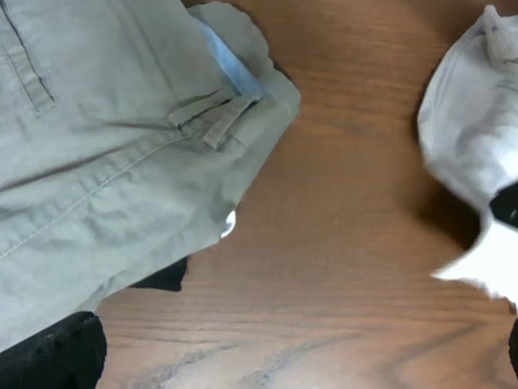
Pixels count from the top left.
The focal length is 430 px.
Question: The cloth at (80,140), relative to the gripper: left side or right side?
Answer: The answer is left.

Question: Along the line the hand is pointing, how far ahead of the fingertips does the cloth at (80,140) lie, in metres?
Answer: That'd be 0.167 metres.

